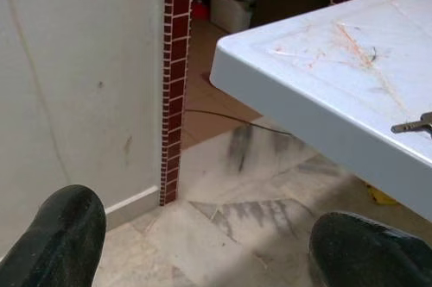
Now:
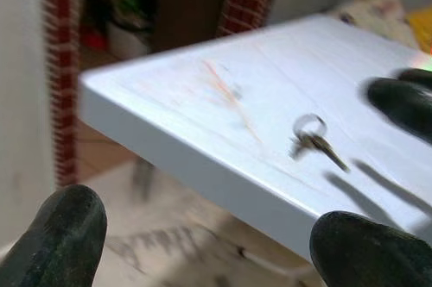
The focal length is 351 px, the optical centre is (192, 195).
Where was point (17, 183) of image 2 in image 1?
[129, 146]
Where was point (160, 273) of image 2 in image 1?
[252, 243]
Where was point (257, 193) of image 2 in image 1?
[400, 159]
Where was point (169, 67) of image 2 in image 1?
[300, 30]
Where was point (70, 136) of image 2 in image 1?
[179, 104]
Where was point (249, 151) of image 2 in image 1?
[391, 115]
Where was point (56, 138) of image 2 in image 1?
[165, 106]
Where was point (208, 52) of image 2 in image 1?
[338, 13]
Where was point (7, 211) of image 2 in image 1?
[118, 171]
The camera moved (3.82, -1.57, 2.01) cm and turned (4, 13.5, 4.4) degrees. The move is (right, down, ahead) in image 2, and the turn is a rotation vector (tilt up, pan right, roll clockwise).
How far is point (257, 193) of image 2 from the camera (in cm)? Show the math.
Match in image 1: (400, 159)
Lens distortion: small
With the camera's turn undone = (400, 159) rotated by (-4, -13.5, -4.4) degrees = (298, 175)
Shift in x = 298 - 257 = 41 px
Pixels from centre = 298 - 192 = 106 px
Depth = (focal length * move right - pixels from centre * move ahead) / shift = (351 * 3.82 - 106 * 2.01) / 41 = (1340.82 - 213.06) / 41 = 1127.76 / 41 = 27.5 cm
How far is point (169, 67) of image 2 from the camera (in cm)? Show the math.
Match in image 1: (300, 30)
Lens distortion: small
With the camera's turn undone = (300, 30) rotated by (-4, -13.5, -4.4) degrees = (201, 60)
Shift in x = 201 - 169 = 32 px
Pixels from centre = 201 - 192 = 9 px
Depth = (focal length * move right - pixels from centre * move ahead) / shift = (351 * 3.82 - 9 * 2.01) / 32 = (1340.82 - 18.09) / 32 = 1322.73 / 32 = 41.3 cm
